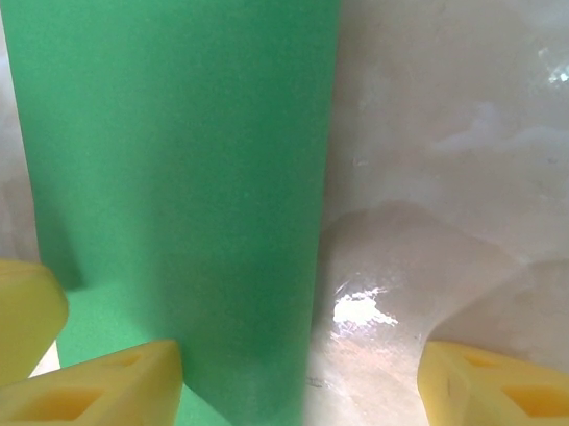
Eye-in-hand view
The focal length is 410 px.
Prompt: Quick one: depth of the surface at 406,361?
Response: 3.5 inches

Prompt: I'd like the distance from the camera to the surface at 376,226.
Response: 3.2 inches

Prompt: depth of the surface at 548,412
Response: 2.7 inches

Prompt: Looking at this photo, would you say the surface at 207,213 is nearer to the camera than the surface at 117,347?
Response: Yep

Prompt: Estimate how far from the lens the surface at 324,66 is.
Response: 2.8 inches

